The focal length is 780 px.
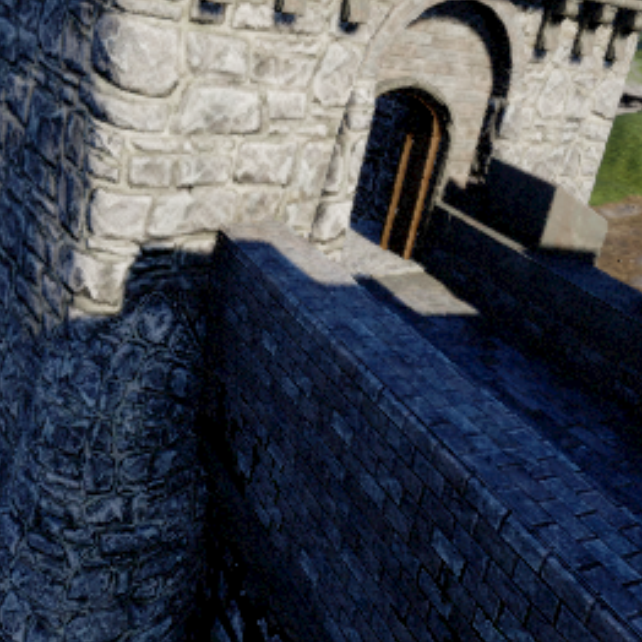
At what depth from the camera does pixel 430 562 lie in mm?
6312

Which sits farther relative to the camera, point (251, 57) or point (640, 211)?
point (640, 211)

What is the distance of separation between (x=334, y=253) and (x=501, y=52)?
160 inches

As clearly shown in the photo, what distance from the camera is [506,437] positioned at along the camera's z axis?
6409 millimetres

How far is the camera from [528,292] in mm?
10616

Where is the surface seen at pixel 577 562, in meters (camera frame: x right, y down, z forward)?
(1.55, 1.41, 5.28)

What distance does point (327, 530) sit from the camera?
755 cm

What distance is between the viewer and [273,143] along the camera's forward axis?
9272mm

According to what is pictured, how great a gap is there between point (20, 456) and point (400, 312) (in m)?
5.13

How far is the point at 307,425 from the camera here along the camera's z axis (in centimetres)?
776

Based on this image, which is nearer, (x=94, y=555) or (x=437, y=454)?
(x=437, y=454)

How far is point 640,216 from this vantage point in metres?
42.5

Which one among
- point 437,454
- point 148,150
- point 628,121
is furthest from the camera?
point 628,121

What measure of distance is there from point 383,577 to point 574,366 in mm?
4441

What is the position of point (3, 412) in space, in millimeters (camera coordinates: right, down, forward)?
(-4439, 1197, 11155)

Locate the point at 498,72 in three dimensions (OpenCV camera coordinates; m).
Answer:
(2.70, -3.82, 11.59)

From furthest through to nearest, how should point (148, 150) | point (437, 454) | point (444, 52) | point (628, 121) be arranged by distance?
point (628, 121) > point (444, 52) > point (148, 150) > point (437, 454)

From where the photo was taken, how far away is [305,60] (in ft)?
29.4

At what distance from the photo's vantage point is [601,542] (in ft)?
18.1

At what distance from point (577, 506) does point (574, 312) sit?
4621 mm

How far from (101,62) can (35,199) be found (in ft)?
8.11

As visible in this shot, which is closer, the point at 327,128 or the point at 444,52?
the point at 327,128

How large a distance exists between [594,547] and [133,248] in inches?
217
